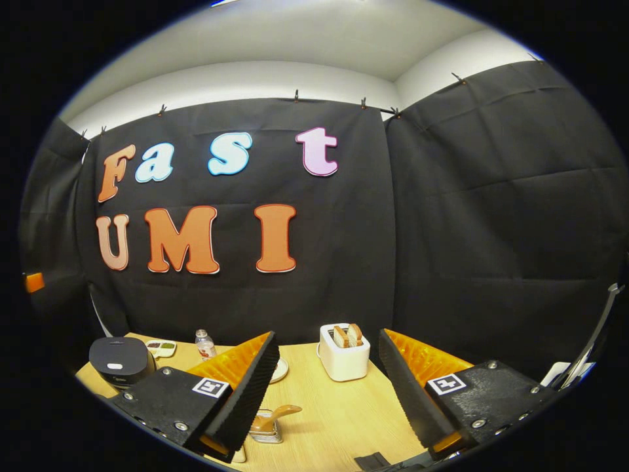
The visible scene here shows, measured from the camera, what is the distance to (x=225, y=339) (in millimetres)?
786

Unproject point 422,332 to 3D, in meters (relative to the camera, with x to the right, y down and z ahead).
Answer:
(0.479, 0.489, 0.747)

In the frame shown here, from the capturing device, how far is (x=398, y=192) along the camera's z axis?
971mm

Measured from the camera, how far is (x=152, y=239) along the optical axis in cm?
72.2

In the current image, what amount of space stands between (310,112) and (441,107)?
65.2cm

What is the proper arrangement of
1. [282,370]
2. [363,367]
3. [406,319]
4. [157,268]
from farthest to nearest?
[406,319] > [157,268] > [282,370] > [363,367]

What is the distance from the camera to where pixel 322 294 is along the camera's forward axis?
0.878 m

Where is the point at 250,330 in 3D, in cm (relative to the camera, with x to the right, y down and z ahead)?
(-29.1, 47.6, 81.4)

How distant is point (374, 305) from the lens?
3.014 feet

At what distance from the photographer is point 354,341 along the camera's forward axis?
53.3cm

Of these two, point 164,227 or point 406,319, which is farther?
point 406,319

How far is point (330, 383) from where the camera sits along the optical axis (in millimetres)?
507

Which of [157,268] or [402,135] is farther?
[402,135]

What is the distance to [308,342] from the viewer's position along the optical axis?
2.825 feet

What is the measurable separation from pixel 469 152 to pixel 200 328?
143.0cm

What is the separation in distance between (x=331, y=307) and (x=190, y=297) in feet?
2.087

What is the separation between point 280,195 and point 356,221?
356 mm
